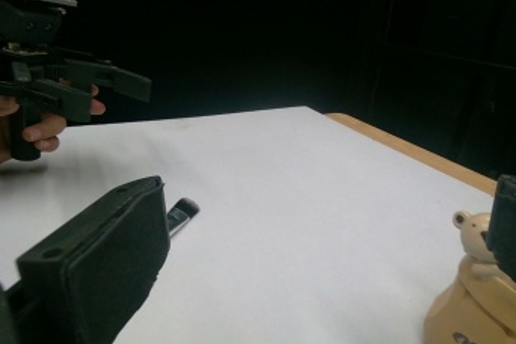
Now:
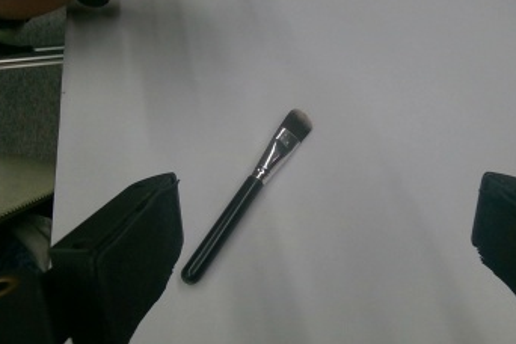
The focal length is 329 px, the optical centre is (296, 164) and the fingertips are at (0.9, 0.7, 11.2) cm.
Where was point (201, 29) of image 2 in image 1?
[117, 172]
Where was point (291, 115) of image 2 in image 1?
[181, 201]
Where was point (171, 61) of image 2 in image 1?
[89, 190]
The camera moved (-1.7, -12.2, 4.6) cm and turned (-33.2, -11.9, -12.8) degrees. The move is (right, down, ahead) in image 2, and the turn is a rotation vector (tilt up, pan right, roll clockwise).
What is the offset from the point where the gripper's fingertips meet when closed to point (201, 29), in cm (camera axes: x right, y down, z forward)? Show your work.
Same point in image 1: (117, 172)
Lens distortion: small
Corrected for the turn = (117, 172) rotated by (33.2, 11.9, 12.8) degrees = (198, -70)
Disparity in y = -70 - 29 = -99 px
Pixels from centre = -70 - 164 = -234 px
Depth = (focal length * move down - pixels from centre * move ahead) / disparity = (329 * (-12.2) - (-234) * 4.6) / (-99) = (-4013.8 - (-1076.4)) / (-99) = -2937.4 / (-99) = 29.7 cm
Right of the camera = (x - centre x) * depth / focal length = (201 - 296) * 29.7 / 329 = -8.6 cm
Down from the camera = (y - centre y) * depth / focal length = (29 - 164) * 29.7 / 329 = -12.2 cm
Offset = (right, down, depth) - fingertips = (-8.6, -12.2, 29.7) - (0.9, 0.7, 11.2) = (-9.5, -12.9, 18.5) cm
Between the fingers? no
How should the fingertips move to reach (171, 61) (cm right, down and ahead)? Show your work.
Same point in image 1: (89, 190)
Lens distortion: small
Corrected for the turn = (89, 190) rotated by (33.2, 11.9, 12.8) degrees = (172, -52)
Disparity in y = -52 - 61 = -113 px
Pixels from centre = -52 - 164 = -216 px
Depth = (focal length * move down - pixels from centre * move ahead) / disparity = (329 * (-12.2) - (-216) * 4.6) / (-113) = (-4013.8 - (-993.6)) / (-113) = -3020.2 / (-113) = 26.7 cm
Right of the camera = (x - centre x) * depth / focal length = (171 - 296) * 26.7 / 329 = -10.1 cm
Down from the camera = (y - centre y) * depth / focal length = (61 - 164) * 26.7 / 329 = -8.4 cm
Offset = (right, down, depth) - fingertips = (-10.1, -8.4, 26.7) - (0.9, 0.7, 11.2) = (-11.0, -9.1, 15.5) cm
Between the fingers? no
